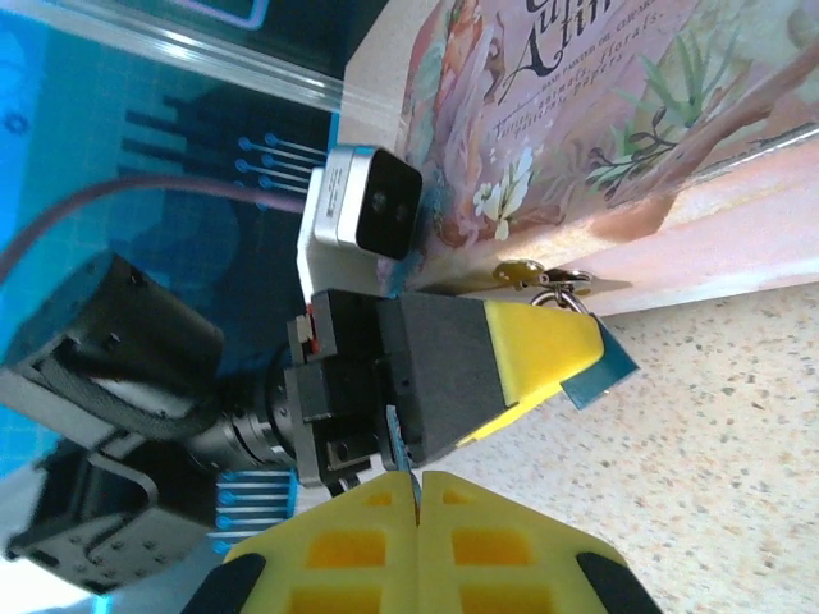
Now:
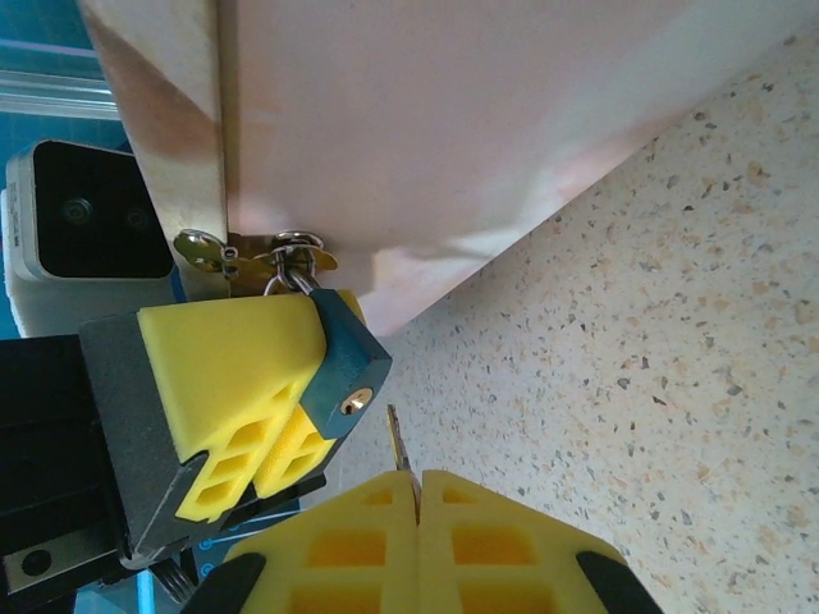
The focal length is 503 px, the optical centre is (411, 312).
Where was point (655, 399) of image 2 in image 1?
[754, 405]
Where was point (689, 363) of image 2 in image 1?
[789, 383]
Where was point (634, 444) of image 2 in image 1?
[728, 434]
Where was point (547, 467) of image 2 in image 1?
[637, 446]
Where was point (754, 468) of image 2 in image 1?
out of view
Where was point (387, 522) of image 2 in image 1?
on the gripper
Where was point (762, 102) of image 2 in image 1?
out of view
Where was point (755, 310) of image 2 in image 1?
out of view
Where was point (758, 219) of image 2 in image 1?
out of view
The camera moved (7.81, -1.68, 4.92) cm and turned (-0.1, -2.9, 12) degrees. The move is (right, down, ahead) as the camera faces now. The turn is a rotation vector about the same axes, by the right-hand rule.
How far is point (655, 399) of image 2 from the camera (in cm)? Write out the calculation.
Match in image 1: (754, 405)
Lens distortion: small
Corrected for the turn = (754, 405) rotated by (0.1, 2.9, -12) degrees = (805, 329)
Parallax in x = 805 − 655 = 150 px
Pixels from centre = 805 − 411 = 394 px
Depth = (focal length × move right − pixels from centre × move ahead) / parallax = (503 × 7.81 − 394 × 4.92) / 150 = (3928.43 − 1938.48) / 150 = 1989.95 / 150 = 13.3 cm
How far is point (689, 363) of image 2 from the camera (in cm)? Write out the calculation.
Match in image 1: (789, 383)
Lens distortion: small
Corrected for the turn = (789, 383) rotated by (0.1, 2.9, -12) degrees = (837, 299)
Parallax in x = 837 − 689 = 148 px
Pixels from centre = 837 − 411 = 426 px
Depth = (focal length × move right − pixels from centre × move ahead) / parallax = (503 × 7.81 − 426 × 4.92) / 148 = (3928.43 − 2095.92) / 148 = 1832.51 / 148 = 12.4 cm
